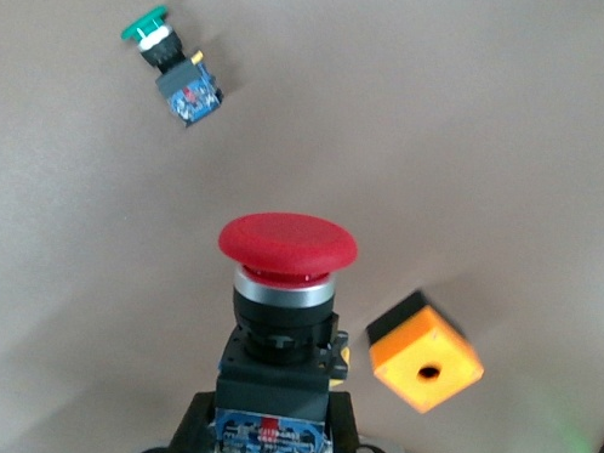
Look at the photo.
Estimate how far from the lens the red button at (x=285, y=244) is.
~126 millimetres
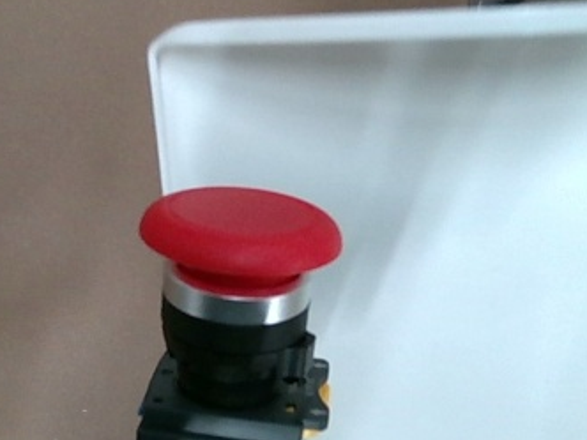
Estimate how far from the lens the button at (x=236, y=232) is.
~125 millimetres
